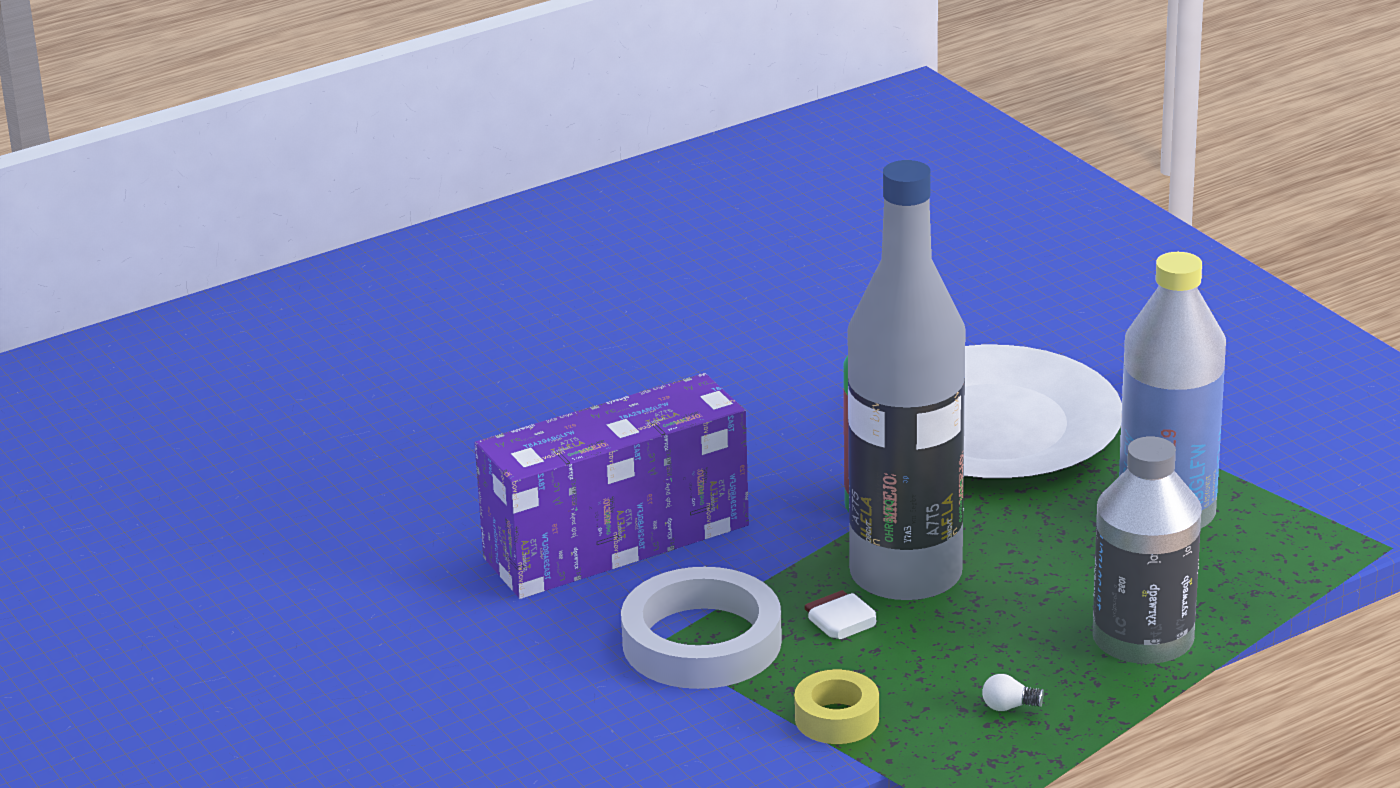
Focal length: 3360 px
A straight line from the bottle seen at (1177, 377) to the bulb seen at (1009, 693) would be 0.9 ft long.
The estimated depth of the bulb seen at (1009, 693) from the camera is 6.9 ft.
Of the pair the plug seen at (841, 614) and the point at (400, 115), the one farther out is the point at (400, 115).
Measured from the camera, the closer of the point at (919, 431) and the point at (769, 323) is the point at (919, 431).
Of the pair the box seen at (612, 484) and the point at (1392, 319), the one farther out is the point at (1392, 319).
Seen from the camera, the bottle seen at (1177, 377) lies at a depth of 7.3 ft.
